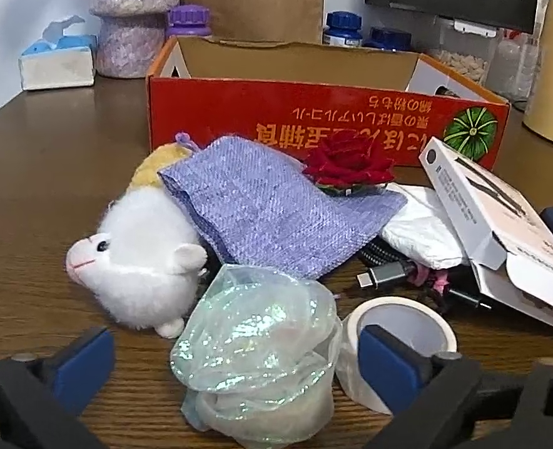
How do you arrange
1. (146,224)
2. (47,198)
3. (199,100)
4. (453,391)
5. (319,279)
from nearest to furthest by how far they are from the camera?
(453,391), (146,224), (319,279), (47,198), (199,100)

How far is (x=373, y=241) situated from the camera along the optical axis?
269 millimetres

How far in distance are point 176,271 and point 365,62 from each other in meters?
0.46

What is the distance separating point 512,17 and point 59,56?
2.133 feet

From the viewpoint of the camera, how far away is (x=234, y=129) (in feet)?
1.21

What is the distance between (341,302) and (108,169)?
0.22m

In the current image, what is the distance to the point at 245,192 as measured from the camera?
228 mm

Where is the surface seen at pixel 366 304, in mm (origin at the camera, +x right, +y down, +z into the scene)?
(40, 36, 203)

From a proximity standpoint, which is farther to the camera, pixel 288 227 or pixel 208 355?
pixel 288 227

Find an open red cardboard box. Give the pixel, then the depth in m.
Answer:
(322, 119), 0.371 m

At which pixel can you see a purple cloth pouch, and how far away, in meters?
[272, 213], 0.228 meters

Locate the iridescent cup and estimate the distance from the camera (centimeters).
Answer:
[258, 360], 14.4 centimeters

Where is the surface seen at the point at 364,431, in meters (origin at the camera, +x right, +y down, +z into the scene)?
(0.037, 0.084, 0.175)

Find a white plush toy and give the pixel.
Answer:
[141, 266]

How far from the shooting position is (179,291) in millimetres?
196

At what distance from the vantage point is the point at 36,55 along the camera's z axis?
52.0cm

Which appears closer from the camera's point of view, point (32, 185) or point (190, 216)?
point (190, 216)

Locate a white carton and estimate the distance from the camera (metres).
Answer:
[510,238], 0.219 metres

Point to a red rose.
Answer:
(348, 169)

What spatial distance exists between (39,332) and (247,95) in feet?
0.77

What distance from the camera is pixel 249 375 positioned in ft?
0.47

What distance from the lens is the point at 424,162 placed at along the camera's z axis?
1.052 feet

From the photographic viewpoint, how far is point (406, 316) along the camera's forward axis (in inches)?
8.11
